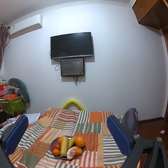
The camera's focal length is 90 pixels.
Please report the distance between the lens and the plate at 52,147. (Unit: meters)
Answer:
0.41
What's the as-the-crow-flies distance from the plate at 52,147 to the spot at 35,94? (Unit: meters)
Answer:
1.47
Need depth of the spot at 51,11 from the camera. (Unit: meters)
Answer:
1.48
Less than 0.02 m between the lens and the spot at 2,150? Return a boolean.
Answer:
false
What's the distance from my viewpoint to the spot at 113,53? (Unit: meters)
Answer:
1.51
